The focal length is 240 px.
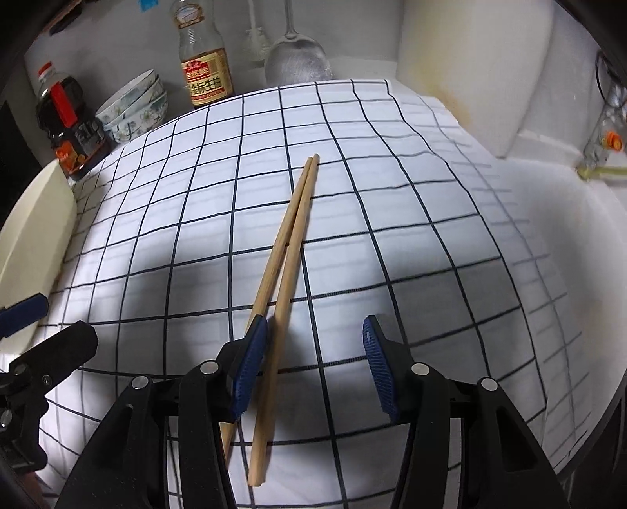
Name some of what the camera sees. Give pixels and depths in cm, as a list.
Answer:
- checked cloth (392, 204): 16.8 cm

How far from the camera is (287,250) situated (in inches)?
6.01

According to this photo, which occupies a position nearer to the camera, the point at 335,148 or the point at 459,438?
the point at 459,438

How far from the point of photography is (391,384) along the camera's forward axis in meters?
0.071

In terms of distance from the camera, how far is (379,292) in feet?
0.449

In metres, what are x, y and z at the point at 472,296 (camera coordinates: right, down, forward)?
(0.100, 0.019, 0.129)

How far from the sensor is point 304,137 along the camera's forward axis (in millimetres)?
218

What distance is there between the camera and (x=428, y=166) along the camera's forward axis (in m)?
0.186

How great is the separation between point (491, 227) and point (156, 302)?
0.843 feet

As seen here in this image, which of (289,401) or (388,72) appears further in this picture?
(388,72)

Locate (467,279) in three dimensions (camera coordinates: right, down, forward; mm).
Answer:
(100, 8, 135)

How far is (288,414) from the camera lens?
10.6cm

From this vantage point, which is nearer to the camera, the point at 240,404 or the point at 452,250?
the point at 240,404

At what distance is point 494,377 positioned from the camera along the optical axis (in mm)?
103

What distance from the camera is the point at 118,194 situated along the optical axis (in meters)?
0.204

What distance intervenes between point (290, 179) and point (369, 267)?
9.9 cm

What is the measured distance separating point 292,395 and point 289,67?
35.9 cm

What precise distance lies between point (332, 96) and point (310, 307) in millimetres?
260
